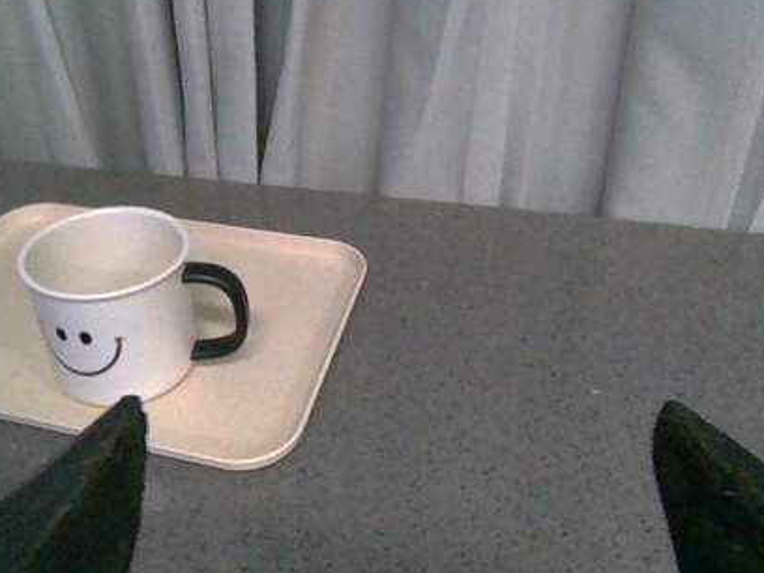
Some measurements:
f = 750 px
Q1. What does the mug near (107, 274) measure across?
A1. About 10.7 cm across.

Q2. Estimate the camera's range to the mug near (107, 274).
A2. Close to 48.1 cm.

